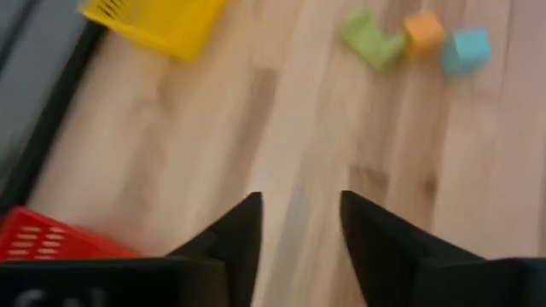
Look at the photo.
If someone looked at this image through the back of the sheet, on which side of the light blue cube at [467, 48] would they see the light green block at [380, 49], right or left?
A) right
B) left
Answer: A
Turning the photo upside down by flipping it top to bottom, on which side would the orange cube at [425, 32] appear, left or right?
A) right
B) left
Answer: A
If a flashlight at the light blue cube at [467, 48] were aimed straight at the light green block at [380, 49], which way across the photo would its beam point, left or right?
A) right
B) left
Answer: B
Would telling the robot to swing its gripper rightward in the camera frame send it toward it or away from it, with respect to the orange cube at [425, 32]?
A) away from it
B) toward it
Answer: B
